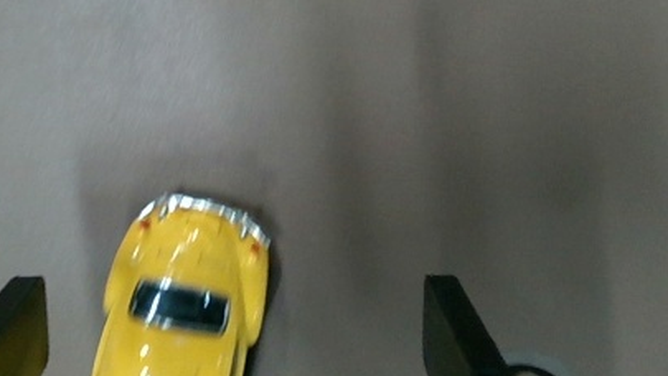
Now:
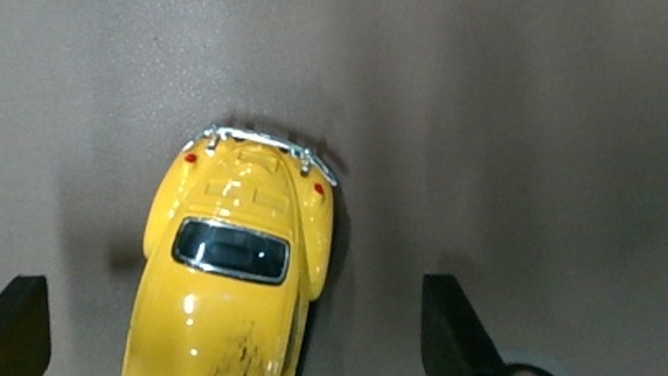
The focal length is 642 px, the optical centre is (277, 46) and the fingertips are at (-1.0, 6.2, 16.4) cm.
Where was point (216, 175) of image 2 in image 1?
[167, 242]
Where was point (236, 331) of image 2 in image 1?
out of view
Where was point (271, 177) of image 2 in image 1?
[214, 241]
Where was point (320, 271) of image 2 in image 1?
[257, 318]
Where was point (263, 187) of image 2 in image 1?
[207, 250]
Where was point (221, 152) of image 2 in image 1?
[170, 221]
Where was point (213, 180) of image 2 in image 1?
[164, 246]
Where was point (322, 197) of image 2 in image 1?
[257, 256]
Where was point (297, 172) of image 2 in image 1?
[236, 236]
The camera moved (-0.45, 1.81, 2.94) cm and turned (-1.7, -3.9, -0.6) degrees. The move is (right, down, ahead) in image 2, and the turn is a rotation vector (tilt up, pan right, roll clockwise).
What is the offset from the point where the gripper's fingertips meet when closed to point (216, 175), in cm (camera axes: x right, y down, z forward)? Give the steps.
Same point in image 1: (167, 242)
Lens distortion: small
Corrected for the turn = (167, 242) rotated by (1.7, 3.9, 0.6) degrees = (210, 219)
Parallax in y = 219 - 175 = 44 px
Pixels from centre = 219 - 46 = 173 px
Depth = (focal length * move down - pixels from centre * move ahead) / parallax = (642 * 1.81 - 173 * 2.94) / 44 = (1162.02 - 508.62) / 44 = 653.4 / 44 = 14.8 cm
Right of the camera = (x - centre x) * depth / focal length = (216 - 277) * 14.8 / 642 = -1.4 cm
Down from the camera = (y - centre y) * depth / focal length = (175 - 46) * 14.8 / 642 = 3.0 cm
Offset = (right, down, depth) - fingertips = (-1.4, 3.0, 14.8) - (-1.0, 6.2, 16.4) = (-0.4, -3.2, -1.6) cm
Between the fingers? no
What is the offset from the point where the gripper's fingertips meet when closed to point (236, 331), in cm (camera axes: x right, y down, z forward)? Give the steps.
Same point in image 1: out of view, so can't triangulate
Depth by eye: about 13.4 cm
Right of the camera = (x - centre x) * depth / focal length = (236 - 277) * 13.4 / 642 = -0.9 cm
Down from the camera = (y - centre y) * depth / focal length = (331 - 46) * 13.4 / 642 = 5.9 cm
Offset = (right, down, depth) - fingertips = (-0.9, 5.9, 13.4) - (-1.0, 6.2, 16.4) = (0.1, -0.3, -3.0) cm
Between the fingers? maybe
